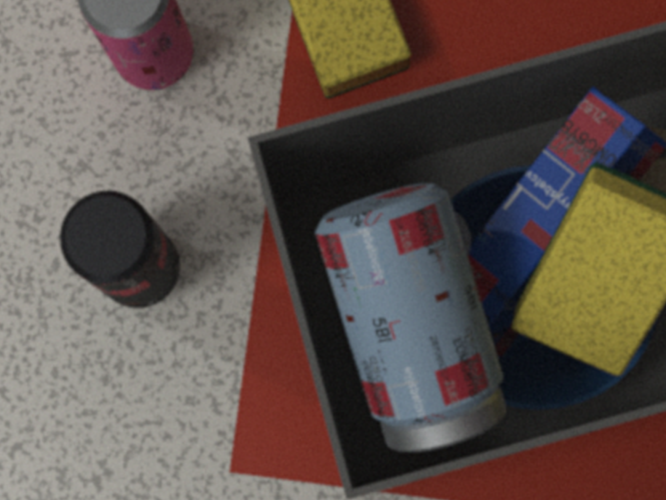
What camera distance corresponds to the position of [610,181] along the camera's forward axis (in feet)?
2.878

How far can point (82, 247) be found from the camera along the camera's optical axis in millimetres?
937

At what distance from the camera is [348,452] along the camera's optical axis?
41.17 inches

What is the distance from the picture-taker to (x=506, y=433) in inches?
41.13

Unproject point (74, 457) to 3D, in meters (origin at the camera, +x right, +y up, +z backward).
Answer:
(-0.162, -0.130, -1.054)

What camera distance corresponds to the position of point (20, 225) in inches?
42.38

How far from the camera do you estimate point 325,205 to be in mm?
1069

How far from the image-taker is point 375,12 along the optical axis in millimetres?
1053

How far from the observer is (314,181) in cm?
105.6

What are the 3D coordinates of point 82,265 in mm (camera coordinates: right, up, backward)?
(-139, -8, -935)

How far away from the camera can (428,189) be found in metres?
0.873

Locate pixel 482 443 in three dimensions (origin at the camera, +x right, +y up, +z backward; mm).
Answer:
(93, -120, -1044)
